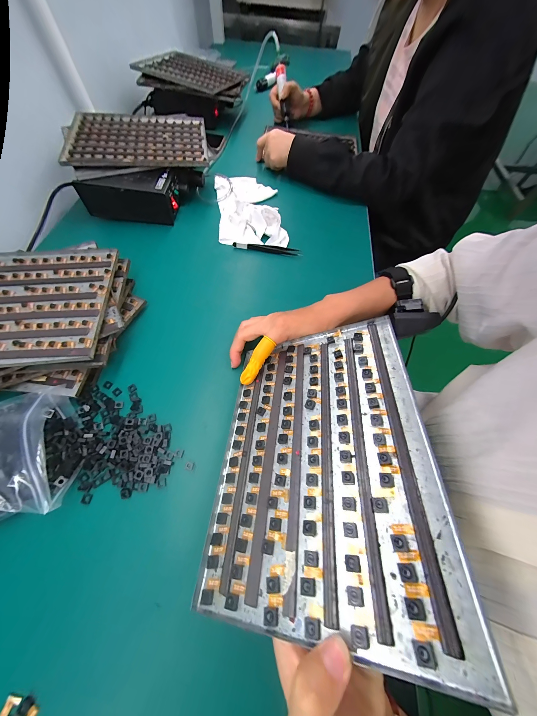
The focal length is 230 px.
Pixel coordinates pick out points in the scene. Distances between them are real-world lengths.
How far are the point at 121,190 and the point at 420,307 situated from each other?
512mm

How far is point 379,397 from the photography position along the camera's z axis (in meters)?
0.206

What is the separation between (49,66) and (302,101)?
58.0 cm

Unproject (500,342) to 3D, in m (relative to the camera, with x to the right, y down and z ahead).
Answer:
(0.263, -0.017, 0.264)

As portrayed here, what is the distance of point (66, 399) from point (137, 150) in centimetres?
46.8

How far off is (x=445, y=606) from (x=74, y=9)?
69.51 inches

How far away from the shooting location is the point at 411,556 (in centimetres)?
13.9

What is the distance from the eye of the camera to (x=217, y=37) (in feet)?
3.325

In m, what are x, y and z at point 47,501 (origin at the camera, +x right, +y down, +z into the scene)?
(-0.205, 0.133, 0.216)

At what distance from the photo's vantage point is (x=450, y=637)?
114mm

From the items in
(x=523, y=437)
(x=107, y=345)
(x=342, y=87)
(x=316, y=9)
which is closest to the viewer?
(x=523, y=437)

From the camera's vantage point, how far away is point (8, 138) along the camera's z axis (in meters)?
0.472

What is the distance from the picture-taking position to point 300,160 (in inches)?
19.70

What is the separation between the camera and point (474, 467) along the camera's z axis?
185 mm

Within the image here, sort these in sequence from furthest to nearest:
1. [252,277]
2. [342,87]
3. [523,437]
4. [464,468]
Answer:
[342,87], [252,277], [464,468], [523,437]

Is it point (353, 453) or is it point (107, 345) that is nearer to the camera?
point (353, 453)

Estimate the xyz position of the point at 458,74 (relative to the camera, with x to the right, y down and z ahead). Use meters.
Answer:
(0.404, -0.602, 0.494)

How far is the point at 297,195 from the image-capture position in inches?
20.08

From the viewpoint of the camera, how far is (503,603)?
0.509ft

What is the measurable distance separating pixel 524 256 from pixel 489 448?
192 mm

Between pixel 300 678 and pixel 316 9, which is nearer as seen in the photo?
pixel 300 678

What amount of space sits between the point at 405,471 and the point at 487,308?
8.77 inches

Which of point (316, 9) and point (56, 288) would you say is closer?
point (56, 288)
